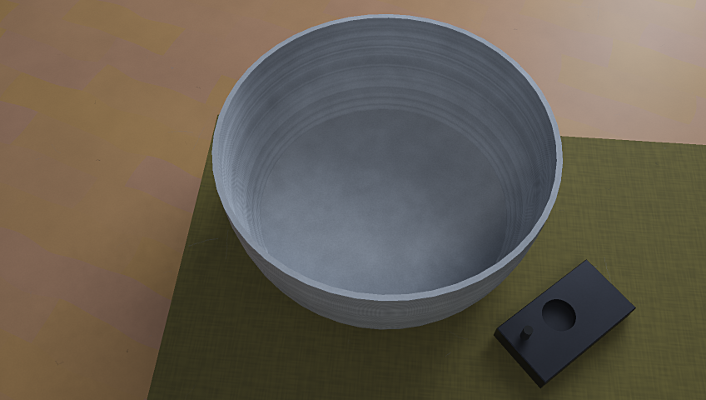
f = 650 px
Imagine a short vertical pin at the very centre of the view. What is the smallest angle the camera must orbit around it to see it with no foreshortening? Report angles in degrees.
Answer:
59
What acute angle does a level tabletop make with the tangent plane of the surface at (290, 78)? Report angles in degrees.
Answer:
85
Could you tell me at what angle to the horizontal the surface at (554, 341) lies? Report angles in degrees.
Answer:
0
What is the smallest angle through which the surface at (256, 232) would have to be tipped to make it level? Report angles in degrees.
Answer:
68
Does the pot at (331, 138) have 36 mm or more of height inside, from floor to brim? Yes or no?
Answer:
Yes.
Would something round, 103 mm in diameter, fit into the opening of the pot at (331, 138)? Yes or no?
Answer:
Yes.
